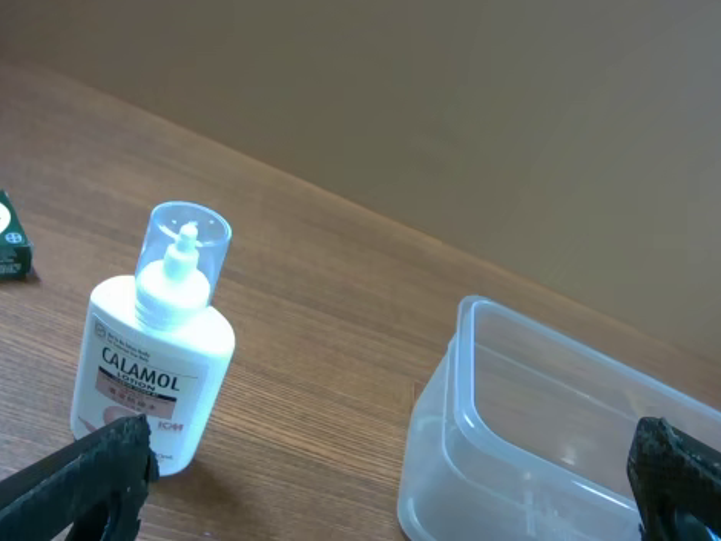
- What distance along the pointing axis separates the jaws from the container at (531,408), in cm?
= 21.3
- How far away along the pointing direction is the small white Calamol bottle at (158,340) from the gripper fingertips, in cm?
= 9.0
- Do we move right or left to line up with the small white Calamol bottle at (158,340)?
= left
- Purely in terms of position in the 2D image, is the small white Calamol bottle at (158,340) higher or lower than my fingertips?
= higher
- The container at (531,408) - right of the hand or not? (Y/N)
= Y
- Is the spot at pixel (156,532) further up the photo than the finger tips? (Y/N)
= N
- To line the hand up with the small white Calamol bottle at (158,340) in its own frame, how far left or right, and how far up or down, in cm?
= 9.1 to the left, 3.9 down
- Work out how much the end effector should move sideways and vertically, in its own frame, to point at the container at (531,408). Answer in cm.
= 10.1 to the right, 18.4 down
